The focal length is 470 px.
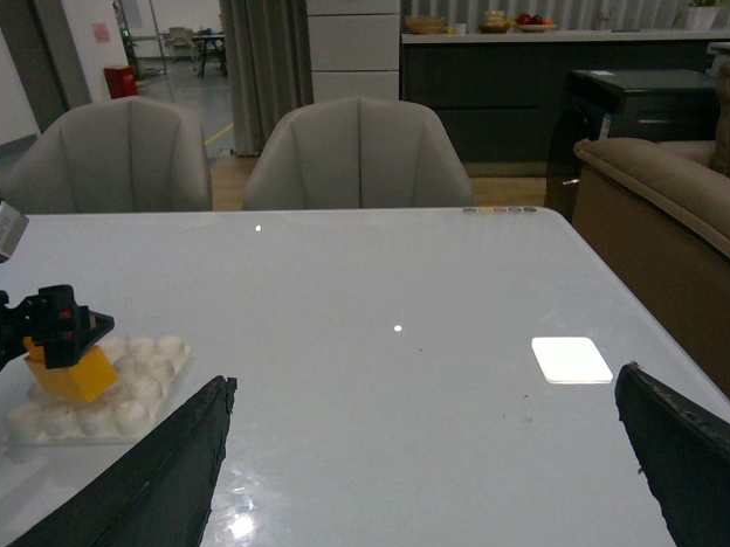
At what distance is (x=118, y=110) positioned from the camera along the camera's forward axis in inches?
39.61

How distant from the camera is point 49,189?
3.348ft

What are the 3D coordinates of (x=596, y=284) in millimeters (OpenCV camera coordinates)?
(323, 16, 648)

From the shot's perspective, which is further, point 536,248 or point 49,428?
point 536,248

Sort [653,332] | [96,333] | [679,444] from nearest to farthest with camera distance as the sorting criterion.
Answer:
1. [679,444]
2. [96,333]
3. [653,332]

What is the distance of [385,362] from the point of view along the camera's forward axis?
509mm

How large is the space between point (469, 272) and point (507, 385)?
0.777 ft

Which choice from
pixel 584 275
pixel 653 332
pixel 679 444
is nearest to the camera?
pixel 679 444

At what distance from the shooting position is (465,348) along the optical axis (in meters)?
0.528

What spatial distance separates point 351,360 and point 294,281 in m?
0.198

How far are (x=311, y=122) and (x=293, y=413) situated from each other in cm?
69.6

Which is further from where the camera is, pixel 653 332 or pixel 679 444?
pixel 653 332

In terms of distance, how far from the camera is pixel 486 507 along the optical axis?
35.7cm

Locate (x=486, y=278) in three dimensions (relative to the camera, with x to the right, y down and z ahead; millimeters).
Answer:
(173, 8, 667)

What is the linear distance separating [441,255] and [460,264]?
38mm

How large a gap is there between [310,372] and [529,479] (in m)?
0.235

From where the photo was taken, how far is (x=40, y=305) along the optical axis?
351mm

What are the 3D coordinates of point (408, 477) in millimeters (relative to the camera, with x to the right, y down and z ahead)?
(36, 168, 381)

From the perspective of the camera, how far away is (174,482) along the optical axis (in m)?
0.076

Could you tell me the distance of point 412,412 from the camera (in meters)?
0.444

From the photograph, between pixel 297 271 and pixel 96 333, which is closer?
pixel 96 333

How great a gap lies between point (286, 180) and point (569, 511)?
78.2cm

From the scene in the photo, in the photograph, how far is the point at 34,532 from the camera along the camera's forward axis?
60mm
